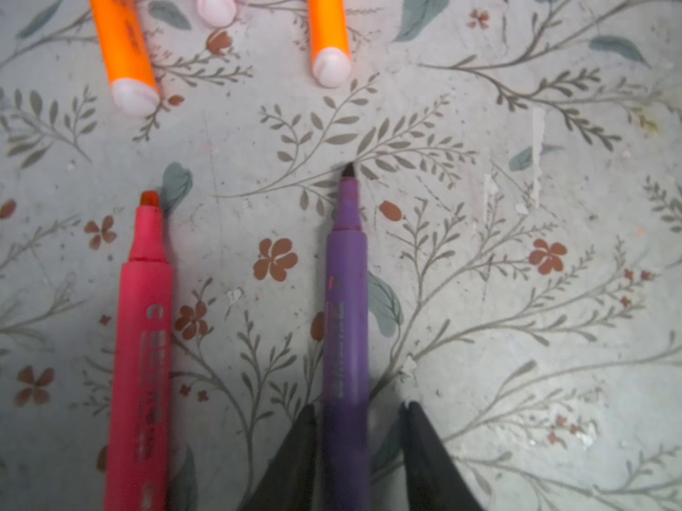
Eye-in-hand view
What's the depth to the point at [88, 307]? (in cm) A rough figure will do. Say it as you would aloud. eleven centimetres
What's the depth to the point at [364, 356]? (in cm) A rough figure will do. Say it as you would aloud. nine centimetres
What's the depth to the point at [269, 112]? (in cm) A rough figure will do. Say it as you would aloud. twelve centimetres
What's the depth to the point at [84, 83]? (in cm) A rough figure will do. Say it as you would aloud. thirteen centimetres
